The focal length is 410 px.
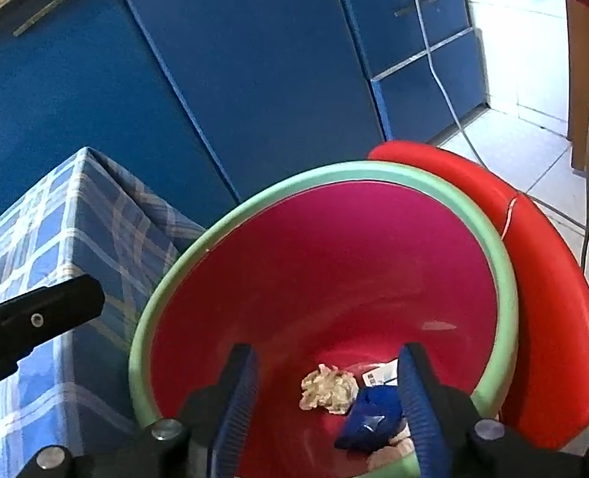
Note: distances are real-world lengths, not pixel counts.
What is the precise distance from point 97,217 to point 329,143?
2.029ft

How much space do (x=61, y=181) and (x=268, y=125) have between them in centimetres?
47.5

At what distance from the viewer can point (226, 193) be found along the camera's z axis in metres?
0.803

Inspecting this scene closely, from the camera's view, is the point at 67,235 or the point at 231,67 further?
the point at 231,67

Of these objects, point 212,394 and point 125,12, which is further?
point 125,12

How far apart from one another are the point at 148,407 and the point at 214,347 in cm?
11.3

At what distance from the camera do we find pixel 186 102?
2.200ft

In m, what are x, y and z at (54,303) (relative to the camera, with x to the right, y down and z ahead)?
(-0.092, 0.024, 0.134)

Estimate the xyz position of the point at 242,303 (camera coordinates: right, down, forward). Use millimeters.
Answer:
(-45, 55, 343)

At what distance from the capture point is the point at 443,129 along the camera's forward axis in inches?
40.29

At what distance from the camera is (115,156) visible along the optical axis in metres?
0.648

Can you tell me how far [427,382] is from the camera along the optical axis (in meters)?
0.092

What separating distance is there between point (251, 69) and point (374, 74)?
29.5 cm

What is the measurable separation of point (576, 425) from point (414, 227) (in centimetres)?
18.1

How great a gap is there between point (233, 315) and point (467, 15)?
3.230 feet

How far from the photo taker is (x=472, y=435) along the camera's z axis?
0.070 m

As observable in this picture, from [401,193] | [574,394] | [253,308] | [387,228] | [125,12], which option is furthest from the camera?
[125,12]

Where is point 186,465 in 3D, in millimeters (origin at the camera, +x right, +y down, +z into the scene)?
(-23, 45, 71)

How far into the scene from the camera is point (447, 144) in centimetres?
103.6

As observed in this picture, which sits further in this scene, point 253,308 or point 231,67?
point 231,67

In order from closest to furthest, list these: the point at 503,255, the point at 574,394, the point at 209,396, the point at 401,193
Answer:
the point at 209,396 → the point at 574,394 → the point at 503,255 → the point at 401,193

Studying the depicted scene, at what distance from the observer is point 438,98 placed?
0.958 metres

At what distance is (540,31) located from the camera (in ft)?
2.474
